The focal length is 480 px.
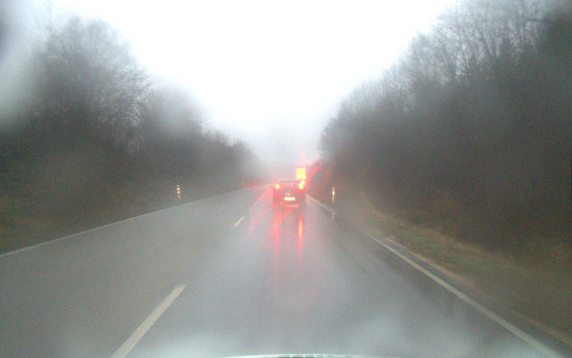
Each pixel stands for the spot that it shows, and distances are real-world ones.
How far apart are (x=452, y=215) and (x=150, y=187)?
21.4m

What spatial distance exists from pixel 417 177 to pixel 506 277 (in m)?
18.6

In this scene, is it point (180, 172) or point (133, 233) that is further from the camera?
point (180, 172)

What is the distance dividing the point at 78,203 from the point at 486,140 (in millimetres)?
16745

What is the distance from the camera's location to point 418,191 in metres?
25.8

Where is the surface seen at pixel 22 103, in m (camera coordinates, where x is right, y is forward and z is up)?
(-10.45, 18.74, 2.70)

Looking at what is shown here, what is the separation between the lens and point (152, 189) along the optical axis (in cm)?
3344

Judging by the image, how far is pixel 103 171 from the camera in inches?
1125

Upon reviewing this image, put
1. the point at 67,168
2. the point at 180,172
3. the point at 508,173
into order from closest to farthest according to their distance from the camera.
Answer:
1. the point at 508,173
2. the point at 67,168
3. the point at 180,172

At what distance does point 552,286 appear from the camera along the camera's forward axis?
683 cm

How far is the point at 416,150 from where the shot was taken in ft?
86.6

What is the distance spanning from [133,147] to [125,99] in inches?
265

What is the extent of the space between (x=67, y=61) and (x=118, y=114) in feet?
23.3

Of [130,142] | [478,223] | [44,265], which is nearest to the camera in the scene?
[44,265]

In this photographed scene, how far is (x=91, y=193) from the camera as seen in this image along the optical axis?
22.5 meters

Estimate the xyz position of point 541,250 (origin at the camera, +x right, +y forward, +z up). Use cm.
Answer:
(770, 1476, -217)

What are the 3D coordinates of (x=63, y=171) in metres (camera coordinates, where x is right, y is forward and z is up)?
(-10.94, 23.14, 0.21)

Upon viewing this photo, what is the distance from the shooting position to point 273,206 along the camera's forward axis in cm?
2299

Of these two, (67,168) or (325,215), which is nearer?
(67,168)

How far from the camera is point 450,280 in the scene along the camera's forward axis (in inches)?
291

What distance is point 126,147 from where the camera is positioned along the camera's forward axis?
110 ft

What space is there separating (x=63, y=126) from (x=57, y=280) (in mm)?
18016

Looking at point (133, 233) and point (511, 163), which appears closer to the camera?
point (133, 233)
